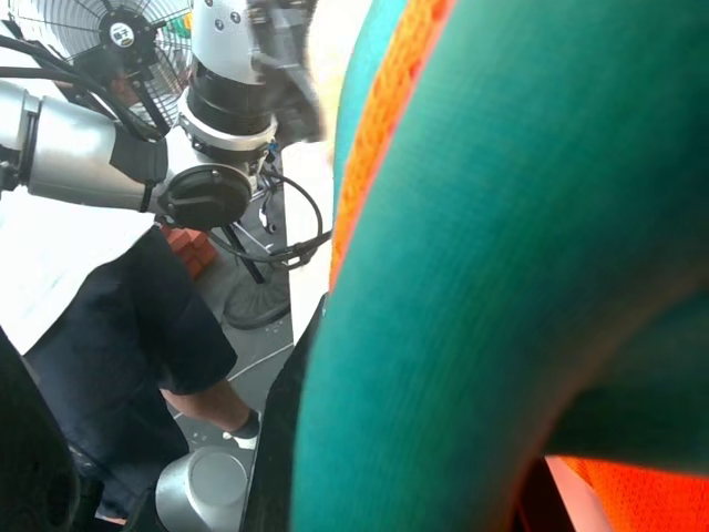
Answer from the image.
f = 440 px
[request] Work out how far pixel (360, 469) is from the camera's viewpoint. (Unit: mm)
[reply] Roughly 63 mm
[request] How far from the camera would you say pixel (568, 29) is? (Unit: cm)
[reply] Roughly 5.0 cm
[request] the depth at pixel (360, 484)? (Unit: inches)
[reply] Roughly 2.5 in
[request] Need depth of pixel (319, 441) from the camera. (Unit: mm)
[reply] Roughly 67 mm
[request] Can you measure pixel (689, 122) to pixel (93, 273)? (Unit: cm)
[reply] Roughly 73.2 cm
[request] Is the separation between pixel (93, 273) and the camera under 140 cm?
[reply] Yes
